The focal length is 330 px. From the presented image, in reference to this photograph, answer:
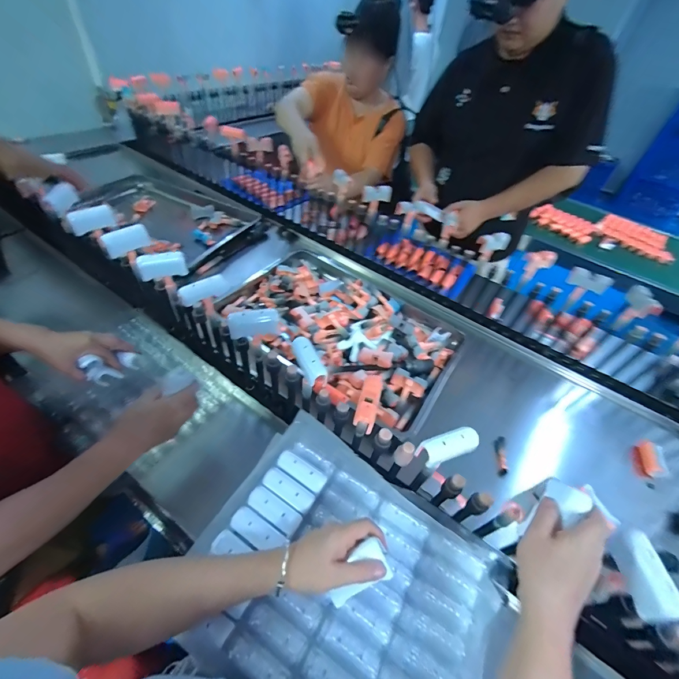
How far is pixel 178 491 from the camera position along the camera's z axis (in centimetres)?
64.8

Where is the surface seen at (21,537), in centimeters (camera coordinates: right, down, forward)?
(-35.2, 21.9, 36.1)

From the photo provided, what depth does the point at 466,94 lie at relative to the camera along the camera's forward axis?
3.211ft

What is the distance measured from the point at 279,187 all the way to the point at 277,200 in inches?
2.08

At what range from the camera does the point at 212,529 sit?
433mm

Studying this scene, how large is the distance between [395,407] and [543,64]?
96.6 cm

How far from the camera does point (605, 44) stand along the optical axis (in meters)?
0.78

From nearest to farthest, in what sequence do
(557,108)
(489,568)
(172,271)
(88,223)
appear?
(489,568)
(172,271)
(88,223)
(557,108)

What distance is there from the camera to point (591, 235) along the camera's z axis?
5.237 feet

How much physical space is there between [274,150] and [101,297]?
33.24 inches

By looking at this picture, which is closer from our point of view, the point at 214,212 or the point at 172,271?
the point at 172,271

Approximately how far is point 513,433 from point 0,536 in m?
1.08

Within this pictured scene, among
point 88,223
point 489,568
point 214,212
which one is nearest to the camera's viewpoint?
point 489,568

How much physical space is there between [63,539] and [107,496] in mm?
407

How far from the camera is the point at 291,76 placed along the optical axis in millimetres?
2244

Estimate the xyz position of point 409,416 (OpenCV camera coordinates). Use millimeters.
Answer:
(151, 166, 710)

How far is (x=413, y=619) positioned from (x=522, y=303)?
0.77m

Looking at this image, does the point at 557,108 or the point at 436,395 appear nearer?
the point at 436,395

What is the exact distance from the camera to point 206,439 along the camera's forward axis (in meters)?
0.67

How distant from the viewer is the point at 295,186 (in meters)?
1.10

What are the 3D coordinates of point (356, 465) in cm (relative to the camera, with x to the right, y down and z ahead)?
(2.6, 19.3, 50.2)

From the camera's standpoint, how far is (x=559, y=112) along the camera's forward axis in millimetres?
865

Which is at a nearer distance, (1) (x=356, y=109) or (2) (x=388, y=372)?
(2) (x=388, y=372)
